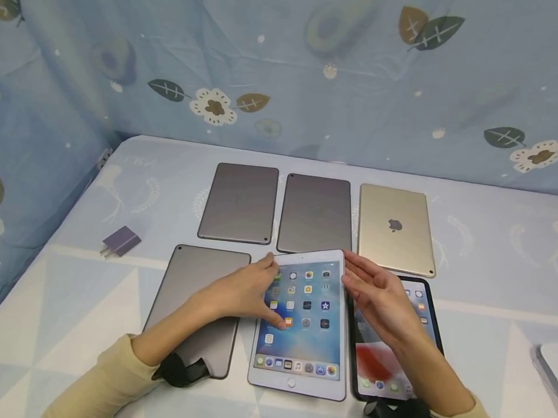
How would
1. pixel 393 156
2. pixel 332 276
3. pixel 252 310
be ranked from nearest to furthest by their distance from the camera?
pixel 252 310 → pixel 332 276 → pixel 393 156

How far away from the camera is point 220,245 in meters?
0.477

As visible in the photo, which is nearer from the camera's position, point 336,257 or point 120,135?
point 336,257

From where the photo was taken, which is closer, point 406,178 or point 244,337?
point 244,337

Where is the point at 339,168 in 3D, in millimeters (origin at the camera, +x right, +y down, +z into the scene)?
(135, -100, 619)

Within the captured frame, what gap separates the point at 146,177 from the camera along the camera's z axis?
563 mm

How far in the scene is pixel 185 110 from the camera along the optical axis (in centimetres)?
55.5

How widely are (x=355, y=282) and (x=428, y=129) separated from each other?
14.71 inches

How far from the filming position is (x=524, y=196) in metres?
0.649

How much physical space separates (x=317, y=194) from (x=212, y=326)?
334 millimetres

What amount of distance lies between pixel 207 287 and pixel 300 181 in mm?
330

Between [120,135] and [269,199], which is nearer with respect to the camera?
[269,199]

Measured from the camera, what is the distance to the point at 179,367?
13.30 inches

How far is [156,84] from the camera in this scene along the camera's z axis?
1.667ft

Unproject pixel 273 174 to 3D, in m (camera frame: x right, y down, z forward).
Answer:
(-0.013, -0.081, 0.589)

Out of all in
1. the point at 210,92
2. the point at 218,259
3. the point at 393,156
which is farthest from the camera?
the point at 393,156

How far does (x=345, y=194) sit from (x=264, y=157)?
0.199m

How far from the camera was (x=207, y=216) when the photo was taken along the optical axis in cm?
51.2

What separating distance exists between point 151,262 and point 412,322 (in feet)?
1.272

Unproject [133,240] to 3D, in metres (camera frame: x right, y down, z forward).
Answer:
(-0.245, 0.059, 0.450)

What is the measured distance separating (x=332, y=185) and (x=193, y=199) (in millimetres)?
287

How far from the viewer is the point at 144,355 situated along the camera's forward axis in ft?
0.981

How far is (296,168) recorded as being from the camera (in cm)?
60.3
